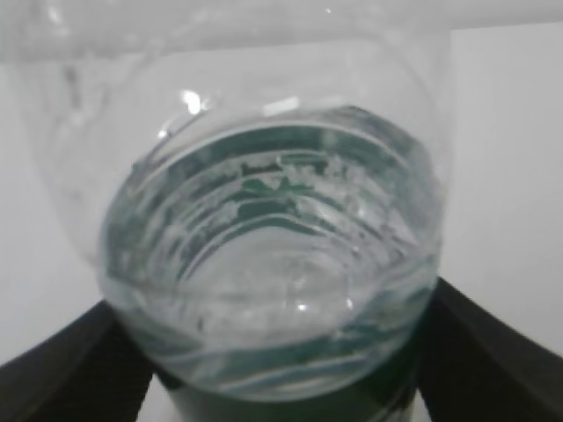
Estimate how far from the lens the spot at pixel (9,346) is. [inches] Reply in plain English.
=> In camera coordinates, the spot at pixel (9,346) has a depth of 6.7 inches.
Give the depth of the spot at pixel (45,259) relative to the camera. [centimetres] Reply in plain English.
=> From where the picture was taken, the spot at pixel (45,259) is about 20.4 centimetres away.
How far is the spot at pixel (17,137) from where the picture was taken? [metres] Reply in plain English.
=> The depth of the spot at pixel (17,137) is 0.300 metres.
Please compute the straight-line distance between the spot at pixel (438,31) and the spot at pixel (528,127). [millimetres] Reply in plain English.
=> Straight-line distance, the spot at pixel (438,31) to the spot at pixel (528,127): 139 millimetres.
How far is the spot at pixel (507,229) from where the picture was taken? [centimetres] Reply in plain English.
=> Seen from the camera, the spot at pixel (507,229) lies at a depth of 18.0 centimetres.
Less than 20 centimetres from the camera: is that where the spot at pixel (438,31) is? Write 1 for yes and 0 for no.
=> 0
